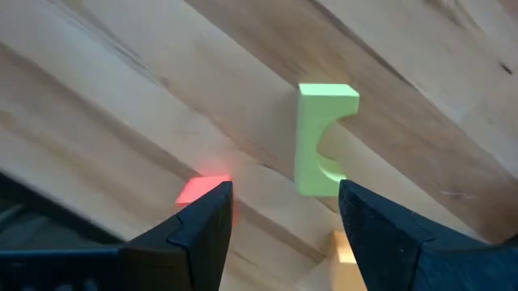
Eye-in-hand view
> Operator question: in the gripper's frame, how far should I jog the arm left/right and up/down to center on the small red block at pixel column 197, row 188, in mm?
left 55 millimeters, then down 31 millimeters
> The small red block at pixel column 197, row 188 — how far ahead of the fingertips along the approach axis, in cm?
about 5.7 centimeters
